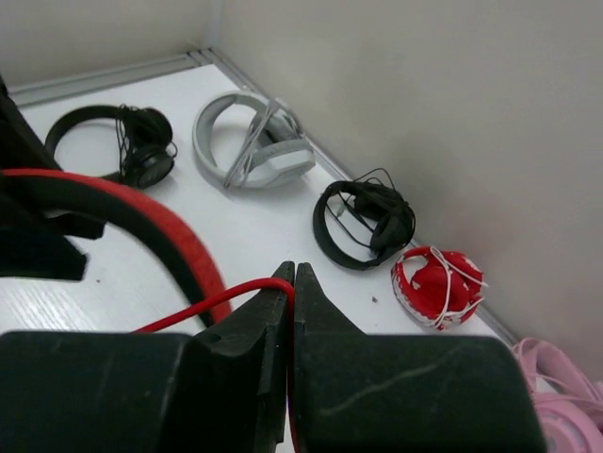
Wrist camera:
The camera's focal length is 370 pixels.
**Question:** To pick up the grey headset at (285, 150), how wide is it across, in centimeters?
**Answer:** Roughly 17.2 centimeters

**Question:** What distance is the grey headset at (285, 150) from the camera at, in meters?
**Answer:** Roughly 0.572 meters

